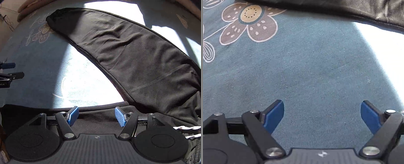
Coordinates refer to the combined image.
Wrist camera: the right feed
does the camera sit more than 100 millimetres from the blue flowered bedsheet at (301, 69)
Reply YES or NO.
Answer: YES
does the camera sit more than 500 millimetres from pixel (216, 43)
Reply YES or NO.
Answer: NO
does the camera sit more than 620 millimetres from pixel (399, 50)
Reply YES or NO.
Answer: NO
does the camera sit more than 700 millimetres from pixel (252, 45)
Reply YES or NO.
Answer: NO
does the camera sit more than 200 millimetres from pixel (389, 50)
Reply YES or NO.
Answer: YES
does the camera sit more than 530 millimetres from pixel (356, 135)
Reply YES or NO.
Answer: NO
